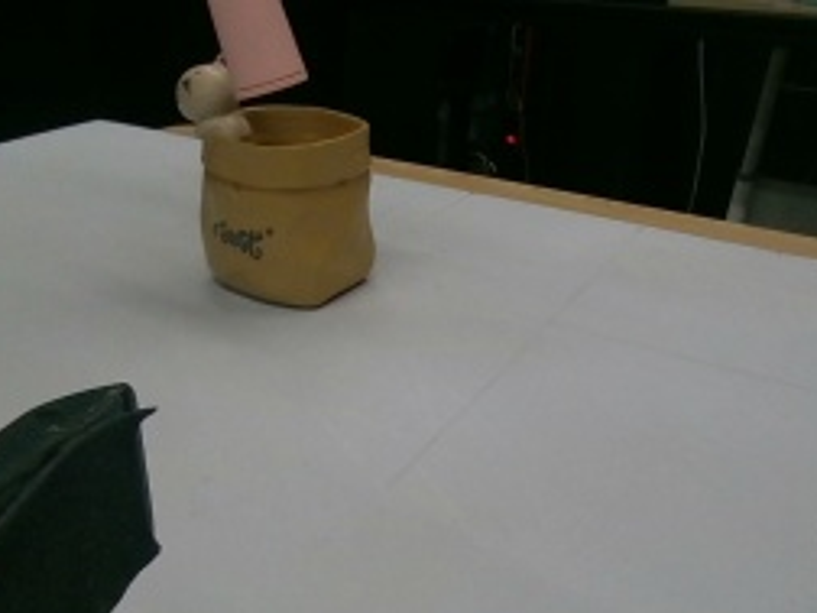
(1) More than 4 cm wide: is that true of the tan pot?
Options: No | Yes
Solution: Yes
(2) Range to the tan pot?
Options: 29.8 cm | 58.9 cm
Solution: 29.8 cm
